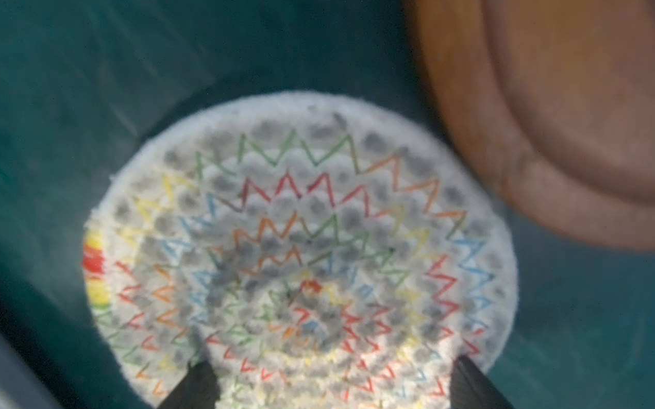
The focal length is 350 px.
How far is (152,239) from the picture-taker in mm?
74

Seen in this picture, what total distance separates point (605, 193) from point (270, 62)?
2.85 inches

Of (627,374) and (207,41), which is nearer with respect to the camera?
(207,41)

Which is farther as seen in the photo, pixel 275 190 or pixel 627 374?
pixel 627 374

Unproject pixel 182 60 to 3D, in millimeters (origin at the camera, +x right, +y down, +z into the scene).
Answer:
(-27, -25, 63)

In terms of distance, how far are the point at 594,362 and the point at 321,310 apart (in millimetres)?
83

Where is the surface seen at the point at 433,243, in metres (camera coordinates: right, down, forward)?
(0.022, 0.007, 0.074)

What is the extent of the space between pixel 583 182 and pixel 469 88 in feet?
0.104

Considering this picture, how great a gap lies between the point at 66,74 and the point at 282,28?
43 mm

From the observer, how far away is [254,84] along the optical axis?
65 millimetres

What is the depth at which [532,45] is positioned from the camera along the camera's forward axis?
59mm

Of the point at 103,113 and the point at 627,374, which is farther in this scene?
the point at 627,374

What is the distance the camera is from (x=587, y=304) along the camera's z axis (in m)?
0.092

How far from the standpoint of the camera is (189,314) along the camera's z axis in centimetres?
8.2

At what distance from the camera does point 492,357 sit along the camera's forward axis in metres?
0.087

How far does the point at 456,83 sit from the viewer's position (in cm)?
6.1

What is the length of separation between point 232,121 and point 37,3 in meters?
0.039

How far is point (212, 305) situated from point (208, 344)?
0.45 inches

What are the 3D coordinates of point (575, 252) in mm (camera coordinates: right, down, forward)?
(59, 10, 84)

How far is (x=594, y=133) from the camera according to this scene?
6.7 centimetres

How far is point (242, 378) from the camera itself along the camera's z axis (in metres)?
0.091
